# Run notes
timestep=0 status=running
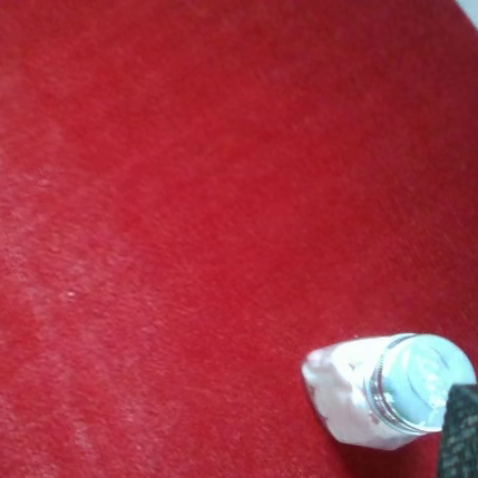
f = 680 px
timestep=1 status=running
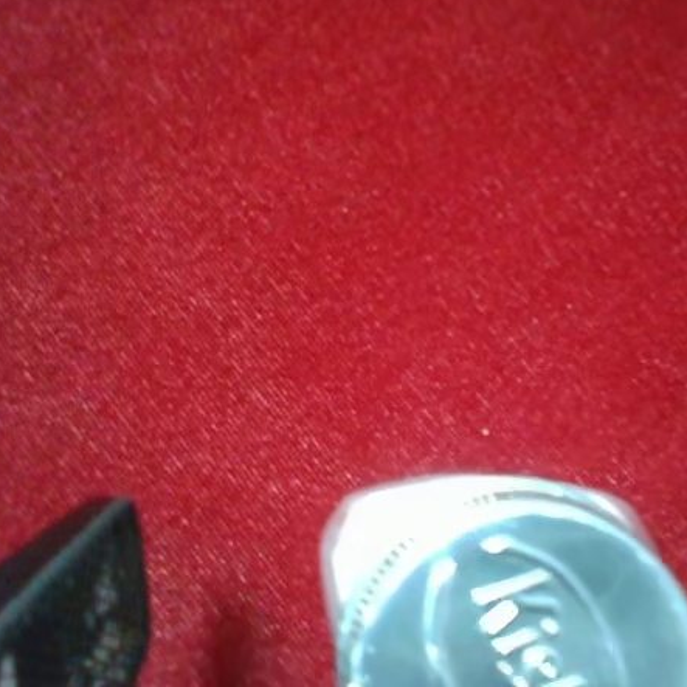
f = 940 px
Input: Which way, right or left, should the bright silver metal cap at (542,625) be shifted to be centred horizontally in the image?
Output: left
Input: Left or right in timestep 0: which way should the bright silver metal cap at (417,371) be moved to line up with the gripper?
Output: left
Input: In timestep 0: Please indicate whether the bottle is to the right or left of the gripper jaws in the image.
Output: right
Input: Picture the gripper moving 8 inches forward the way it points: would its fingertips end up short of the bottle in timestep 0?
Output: no
